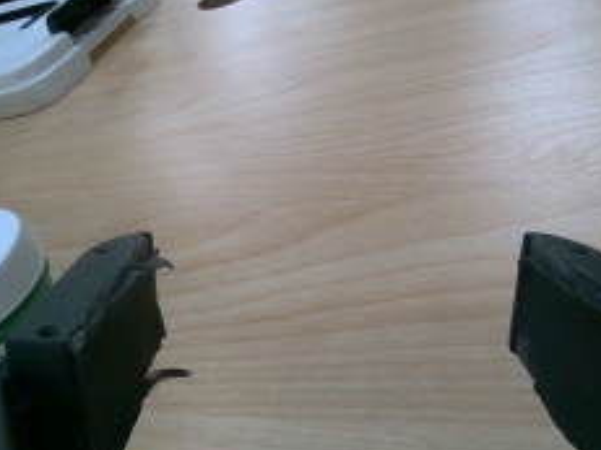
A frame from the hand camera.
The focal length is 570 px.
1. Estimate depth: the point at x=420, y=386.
About 5.4 in.
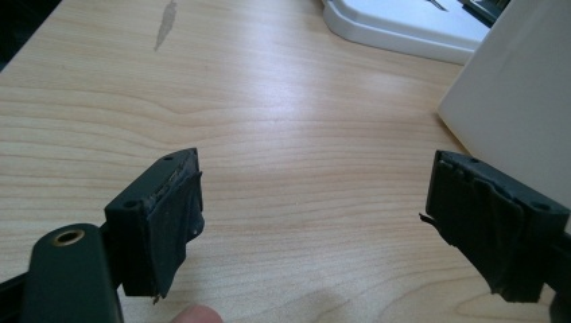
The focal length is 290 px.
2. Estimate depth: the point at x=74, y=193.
About 4.4 in.
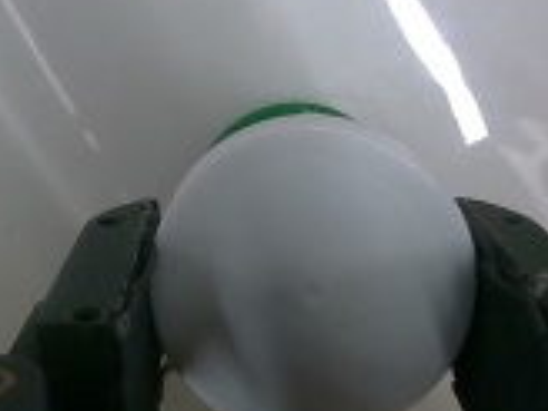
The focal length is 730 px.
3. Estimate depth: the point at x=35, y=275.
About 6.0 in.
